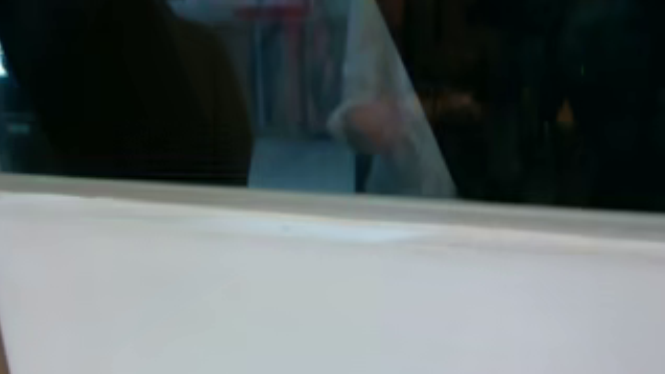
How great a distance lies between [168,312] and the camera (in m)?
0.692

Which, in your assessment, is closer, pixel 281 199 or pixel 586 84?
pixel 586 84

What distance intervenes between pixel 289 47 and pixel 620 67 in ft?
0.906

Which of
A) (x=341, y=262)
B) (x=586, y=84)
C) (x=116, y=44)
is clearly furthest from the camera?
(x=116, y=44)

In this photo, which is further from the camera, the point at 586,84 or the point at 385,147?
the point at 385,147

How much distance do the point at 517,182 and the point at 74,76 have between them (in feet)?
1.489

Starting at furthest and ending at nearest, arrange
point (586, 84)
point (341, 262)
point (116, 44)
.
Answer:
point (116, 44) → point (341, 262) → point (586, 84)

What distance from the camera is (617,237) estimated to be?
58.0cm

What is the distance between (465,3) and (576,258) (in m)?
0.229

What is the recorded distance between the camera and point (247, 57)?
2.123 feet

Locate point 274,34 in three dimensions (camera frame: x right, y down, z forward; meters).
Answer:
(-0.055, -0.140, 0.635)

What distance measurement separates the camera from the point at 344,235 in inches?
24.51

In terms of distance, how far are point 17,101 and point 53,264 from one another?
0.185 metres

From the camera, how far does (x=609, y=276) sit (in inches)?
22.69

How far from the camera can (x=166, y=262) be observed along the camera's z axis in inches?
26.58

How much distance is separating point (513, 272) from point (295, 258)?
19.3 centimetres

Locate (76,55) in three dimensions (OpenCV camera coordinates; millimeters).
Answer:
(-267, -137, 691)

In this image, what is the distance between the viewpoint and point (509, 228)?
0.603m

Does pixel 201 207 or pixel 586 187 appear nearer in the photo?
pixel 586 187

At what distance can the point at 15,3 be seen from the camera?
27.17 inches

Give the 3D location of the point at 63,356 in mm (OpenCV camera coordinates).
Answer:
(-310, 195, 744)

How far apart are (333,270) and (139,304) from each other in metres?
0.219

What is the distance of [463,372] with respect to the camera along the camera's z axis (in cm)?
63.2
